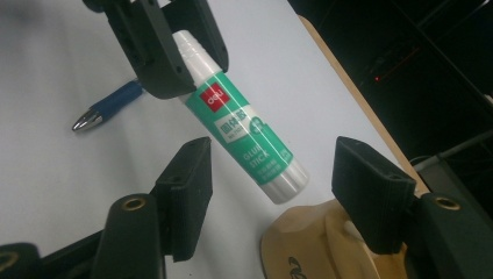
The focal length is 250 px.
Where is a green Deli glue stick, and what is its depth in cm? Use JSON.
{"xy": [218, 104], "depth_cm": 11.2}
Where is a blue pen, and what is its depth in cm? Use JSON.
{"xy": [105, 108], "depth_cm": 15.8}
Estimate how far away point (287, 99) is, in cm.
30.5
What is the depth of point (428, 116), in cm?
152.6
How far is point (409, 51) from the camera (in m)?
1.732
